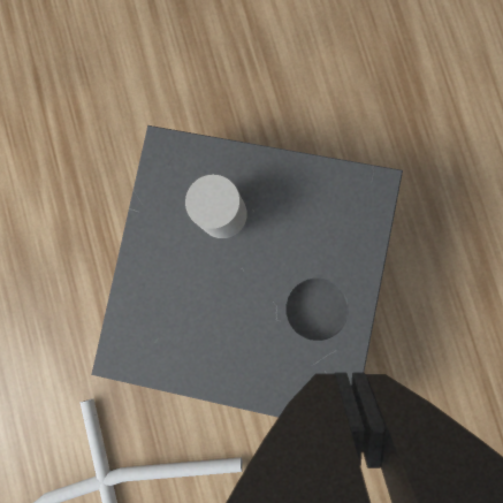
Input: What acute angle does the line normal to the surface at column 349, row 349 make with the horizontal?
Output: About 90 deg.
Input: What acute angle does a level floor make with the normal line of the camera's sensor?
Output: About 81 deg.
